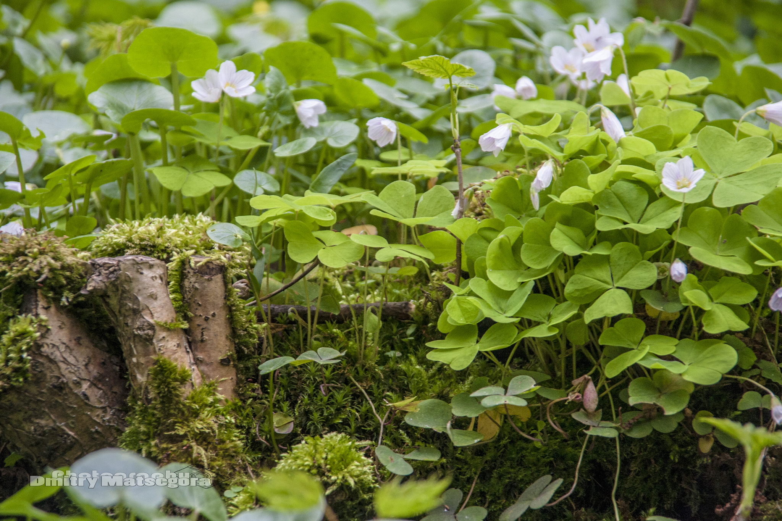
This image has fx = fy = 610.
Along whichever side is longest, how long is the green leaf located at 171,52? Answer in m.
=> 0.049
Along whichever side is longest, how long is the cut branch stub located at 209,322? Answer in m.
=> 0.066
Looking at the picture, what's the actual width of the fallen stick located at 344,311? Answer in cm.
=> 0.8
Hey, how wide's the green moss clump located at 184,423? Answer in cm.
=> 5.5
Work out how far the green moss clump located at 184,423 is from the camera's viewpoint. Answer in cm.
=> 25.7
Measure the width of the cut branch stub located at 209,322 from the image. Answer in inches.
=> 0.8
